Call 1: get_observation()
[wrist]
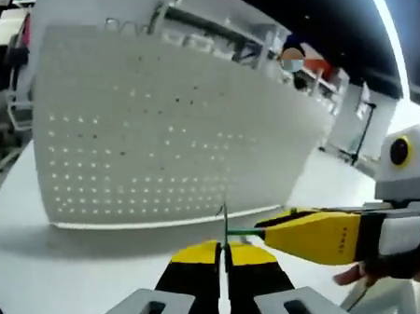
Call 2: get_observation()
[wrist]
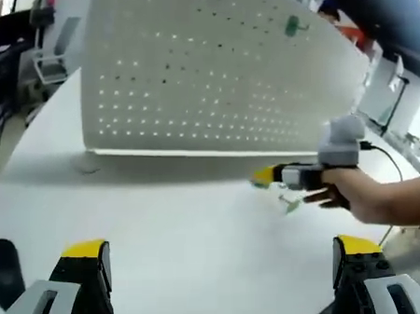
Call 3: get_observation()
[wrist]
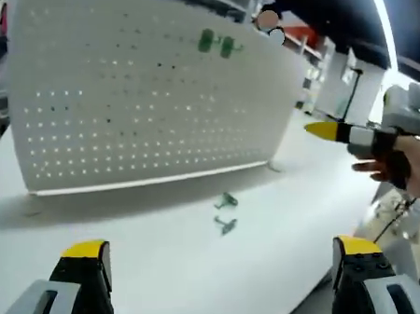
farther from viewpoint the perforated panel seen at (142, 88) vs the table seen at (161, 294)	The perforated panel.
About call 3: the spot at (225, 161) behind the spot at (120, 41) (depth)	29.5 centimeters.
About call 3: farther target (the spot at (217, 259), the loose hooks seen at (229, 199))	The loose hooks seen at (229, 199).
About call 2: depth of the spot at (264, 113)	41.7 centimeters.
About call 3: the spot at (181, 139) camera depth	41.9 centimeters.
